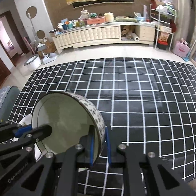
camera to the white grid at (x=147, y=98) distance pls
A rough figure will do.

31 centimetres

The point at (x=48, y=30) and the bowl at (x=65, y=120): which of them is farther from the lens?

the point at (x=48, y=30)

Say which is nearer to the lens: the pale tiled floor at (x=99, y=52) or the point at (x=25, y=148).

the point at (x=25, y=148)

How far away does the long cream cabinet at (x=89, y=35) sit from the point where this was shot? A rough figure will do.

129 centimetres

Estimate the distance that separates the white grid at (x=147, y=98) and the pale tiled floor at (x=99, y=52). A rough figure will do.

123 centimetres

